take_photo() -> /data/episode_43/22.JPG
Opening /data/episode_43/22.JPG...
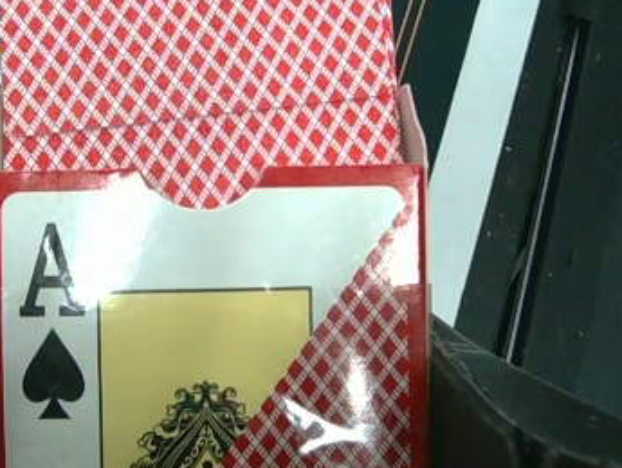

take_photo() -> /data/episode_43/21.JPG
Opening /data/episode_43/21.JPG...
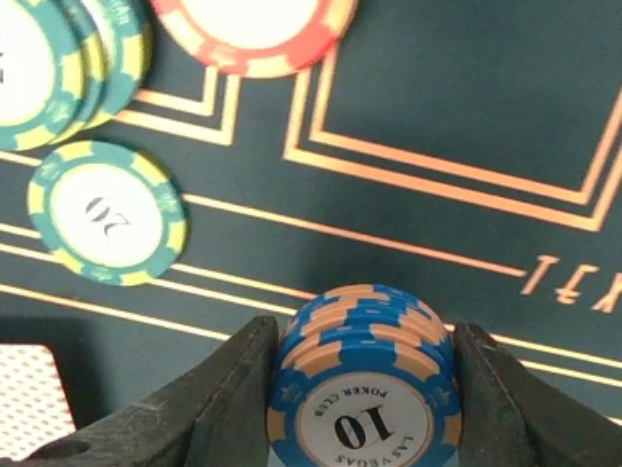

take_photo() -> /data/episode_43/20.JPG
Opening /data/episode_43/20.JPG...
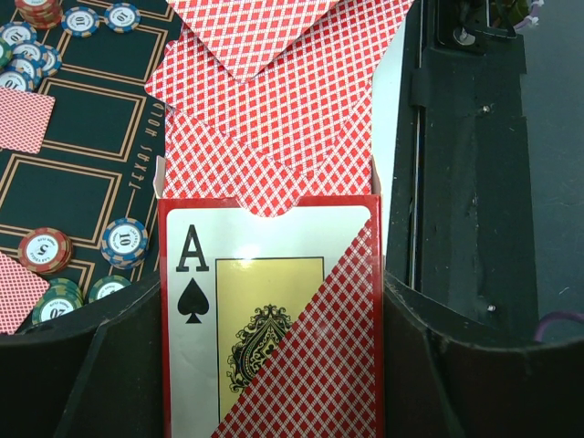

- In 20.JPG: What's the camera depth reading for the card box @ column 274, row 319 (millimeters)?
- about 102 mm
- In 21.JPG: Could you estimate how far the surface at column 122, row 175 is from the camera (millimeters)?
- about 157 mm
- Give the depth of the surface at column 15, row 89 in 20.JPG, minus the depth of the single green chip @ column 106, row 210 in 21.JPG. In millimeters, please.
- 200 mm
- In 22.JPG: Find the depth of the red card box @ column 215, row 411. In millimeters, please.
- about 101 mm
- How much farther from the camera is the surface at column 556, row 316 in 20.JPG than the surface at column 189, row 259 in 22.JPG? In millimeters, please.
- 280 mm
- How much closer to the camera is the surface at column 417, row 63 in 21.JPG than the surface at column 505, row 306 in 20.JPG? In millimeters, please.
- 237 mm
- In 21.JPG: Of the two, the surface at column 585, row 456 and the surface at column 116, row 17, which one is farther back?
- the surface at column 116, row 17
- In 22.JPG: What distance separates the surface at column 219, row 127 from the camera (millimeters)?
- about 107 mm
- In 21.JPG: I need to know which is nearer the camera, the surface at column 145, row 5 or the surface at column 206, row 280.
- the surface at column 145, row 5
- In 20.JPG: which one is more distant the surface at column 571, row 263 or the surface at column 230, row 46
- the surface at column 571, row 263
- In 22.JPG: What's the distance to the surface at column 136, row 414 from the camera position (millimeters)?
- about 81 mm
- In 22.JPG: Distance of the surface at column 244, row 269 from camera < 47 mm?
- no
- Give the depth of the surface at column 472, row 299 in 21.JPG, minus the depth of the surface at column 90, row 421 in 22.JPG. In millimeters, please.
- 85 mm
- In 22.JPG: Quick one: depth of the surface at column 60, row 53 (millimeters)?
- about 107 mm
